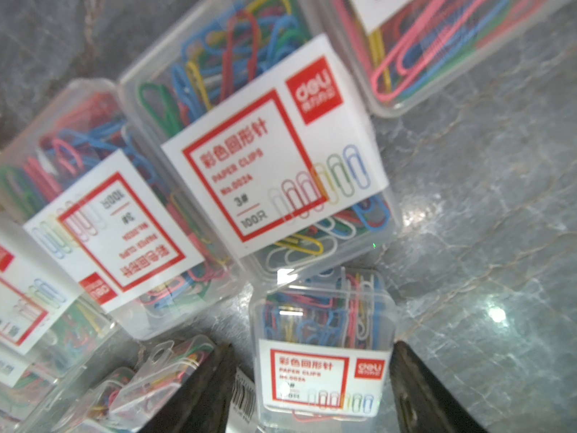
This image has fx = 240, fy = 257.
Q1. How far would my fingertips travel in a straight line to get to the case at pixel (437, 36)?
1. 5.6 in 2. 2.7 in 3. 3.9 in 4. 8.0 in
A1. 3

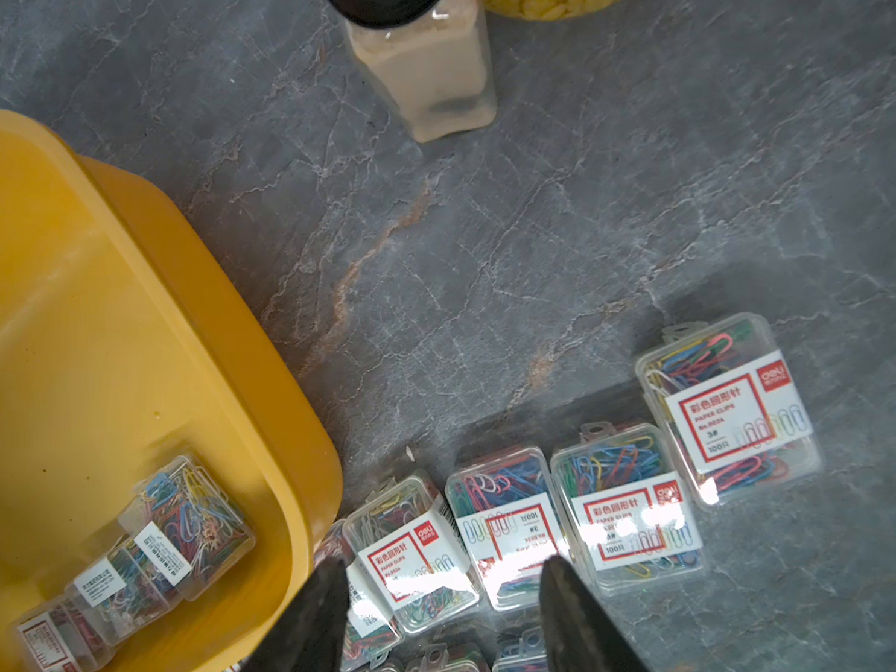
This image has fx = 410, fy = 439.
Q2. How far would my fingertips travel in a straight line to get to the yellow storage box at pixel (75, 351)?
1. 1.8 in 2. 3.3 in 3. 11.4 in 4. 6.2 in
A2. 3

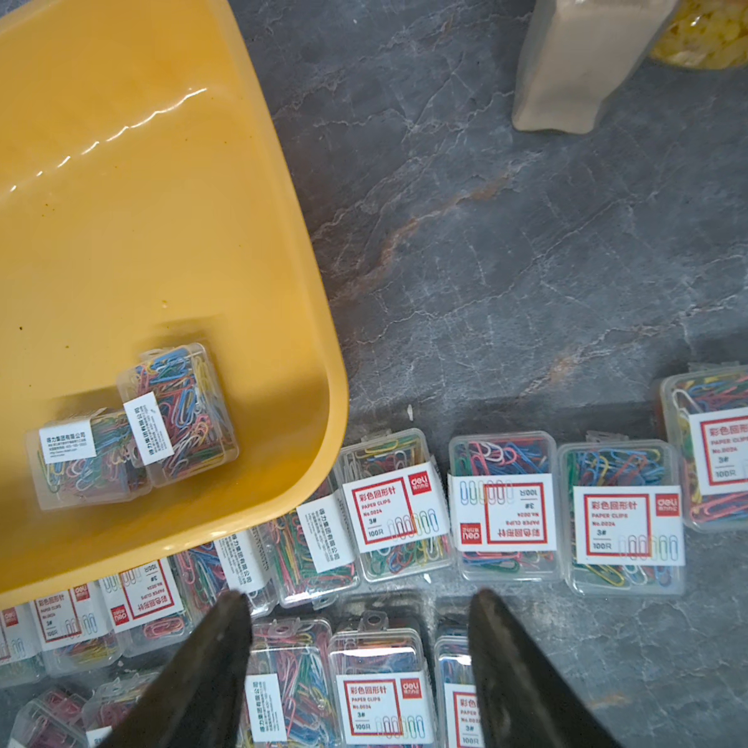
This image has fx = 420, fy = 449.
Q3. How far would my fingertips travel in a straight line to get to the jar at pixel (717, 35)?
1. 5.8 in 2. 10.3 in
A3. 2

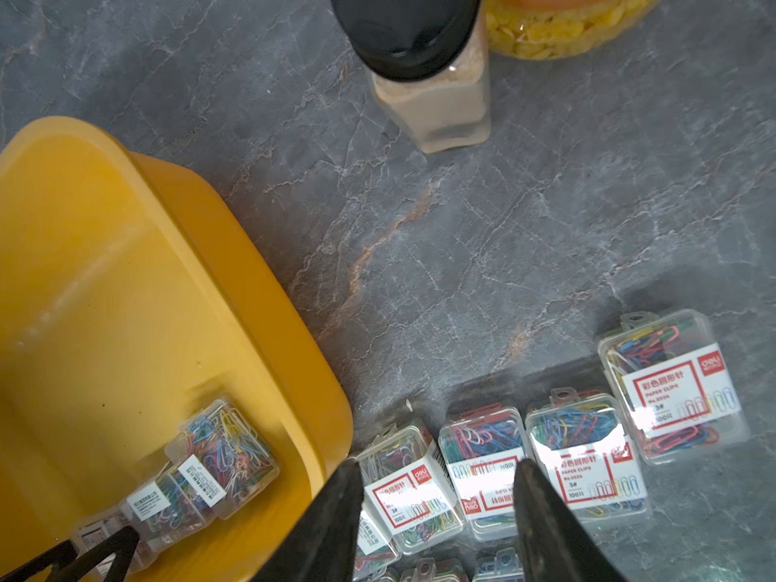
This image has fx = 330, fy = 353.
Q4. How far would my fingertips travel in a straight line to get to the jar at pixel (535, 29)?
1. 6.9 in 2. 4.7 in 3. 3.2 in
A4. 1

